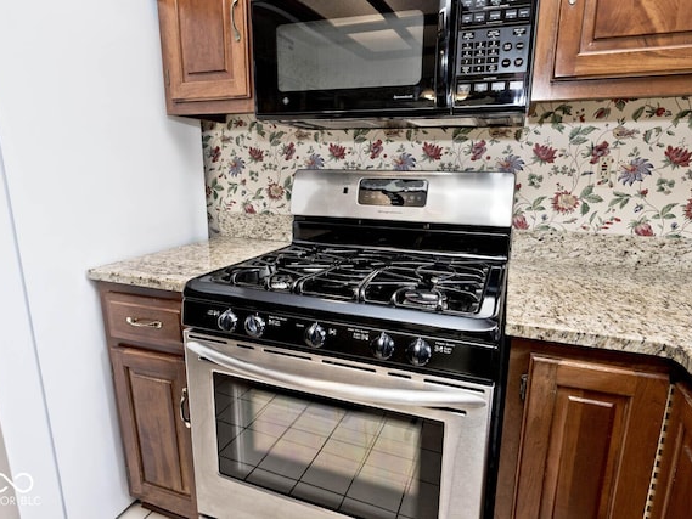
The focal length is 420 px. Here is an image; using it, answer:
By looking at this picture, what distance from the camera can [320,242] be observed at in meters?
1.59

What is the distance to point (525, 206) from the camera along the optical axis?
1.39 meters

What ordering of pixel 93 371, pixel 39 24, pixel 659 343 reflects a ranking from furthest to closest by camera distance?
pixel 93 371 > pixel 39 24 > pixel 659 343

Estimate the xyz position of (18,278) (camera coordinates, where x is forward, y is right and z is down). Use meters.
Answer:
(1.10, -0.85, 0.05)

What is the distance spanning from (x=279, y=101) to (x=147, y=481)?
4.27 feet

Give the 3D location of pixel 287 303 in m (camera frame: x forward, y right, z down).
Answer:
(0.98, -0.14, 0.10)

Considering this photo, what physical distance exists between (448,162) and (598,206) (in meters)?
0.50

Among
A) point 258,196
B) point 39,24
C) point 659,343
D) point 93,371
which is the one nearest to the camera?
point 659,343

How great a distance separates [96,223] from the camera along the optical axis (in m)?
1.30

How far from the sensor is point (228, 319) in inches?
41.1

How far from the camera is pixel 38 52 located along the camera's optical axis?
1.10 metres

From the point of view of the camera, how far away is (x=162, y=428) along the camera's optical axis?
51.4 inches

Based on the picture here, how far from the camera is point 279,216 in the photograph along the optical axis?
1731 mm

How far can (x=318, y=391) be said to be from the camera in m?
0.98

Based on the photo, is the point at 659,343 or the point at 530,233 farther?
the point at 530,233

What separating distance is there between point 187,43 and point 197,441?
1.25 metres

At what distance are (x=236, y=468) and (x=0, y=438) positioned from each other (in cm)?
61

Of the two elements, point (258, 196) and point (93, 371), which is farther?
point (258, 196)

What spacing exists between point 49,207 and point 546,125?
1.49m

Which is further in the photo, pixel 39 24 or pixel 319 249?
pixel 319 249

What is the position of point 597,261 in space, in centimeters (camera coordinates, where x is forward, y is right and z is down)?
(133, 82, 1)

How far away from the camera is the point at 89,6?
1.21 m

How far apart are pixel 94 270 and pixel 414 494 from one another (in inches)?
43.0
